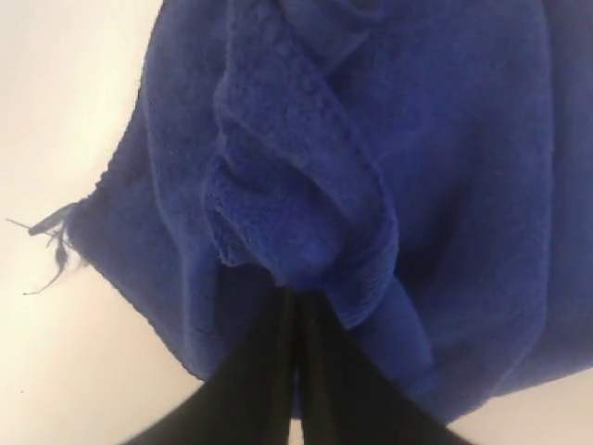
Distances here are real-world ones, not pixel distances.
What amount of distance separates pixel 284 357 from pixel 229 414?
2.3cm

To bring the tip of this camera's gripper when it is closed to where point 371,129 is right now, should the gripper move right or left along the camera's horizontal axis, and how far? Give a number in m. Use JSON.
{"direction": "right", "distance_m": 0.025}

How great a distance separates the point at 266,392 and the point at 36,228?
0.168 metres

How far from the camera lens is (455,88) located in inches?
5.75

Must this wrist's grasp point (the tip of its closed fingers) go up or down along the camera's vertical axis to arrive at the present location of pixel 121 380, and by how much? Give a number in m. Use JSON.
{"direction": "down", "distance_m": 0.051}

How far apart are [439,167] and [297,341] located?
83 mm

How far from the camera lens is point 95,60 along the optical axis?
0.182 metres

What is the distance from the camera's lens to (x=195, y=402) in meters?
0.068

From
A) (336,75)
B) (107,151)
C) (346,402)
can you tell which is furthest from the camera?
(107,151)

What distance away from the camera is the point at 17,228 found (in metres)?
0.202

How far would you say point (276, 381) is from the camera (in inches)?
3.02

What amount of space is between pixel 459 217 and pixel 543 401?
9.6 centimetres

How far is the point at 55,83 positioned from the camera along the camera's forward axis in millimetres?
187

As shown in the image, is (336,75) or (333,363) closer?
(333,363)

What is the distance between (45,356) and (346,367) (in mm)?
192

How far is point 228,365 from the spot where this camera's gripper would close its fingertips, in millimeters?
42

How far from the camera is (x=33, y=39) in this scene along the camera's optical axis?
186 mm

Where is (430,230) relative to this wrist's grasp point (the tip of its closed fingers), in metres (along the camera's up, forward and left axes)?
(0.023, 0.038, -0.047)

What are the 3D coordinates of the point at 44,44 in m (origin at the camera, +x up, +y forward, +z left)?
(0.064, 0.185, 0.101)

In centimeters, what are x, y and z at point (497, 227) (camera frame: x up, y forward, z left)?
(-0.8, 15.2, -6.7)

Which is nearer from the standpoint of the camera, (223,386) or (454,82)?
(223,386)

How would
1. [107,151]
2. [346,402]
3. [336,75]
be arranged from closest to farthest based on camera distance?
[346,402]
[336,75]
[107,151]

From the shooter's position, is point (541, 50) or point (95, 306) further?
point (95, 306)

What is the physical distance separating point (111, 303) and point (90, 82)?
9.7cm

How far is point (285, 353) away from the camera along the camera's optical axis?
0.088m

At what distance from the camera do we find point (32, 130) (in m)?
0.191

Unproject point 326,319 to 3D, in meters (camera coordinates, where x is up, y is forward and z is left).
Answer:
(-0.025, 0.098, -0.007)
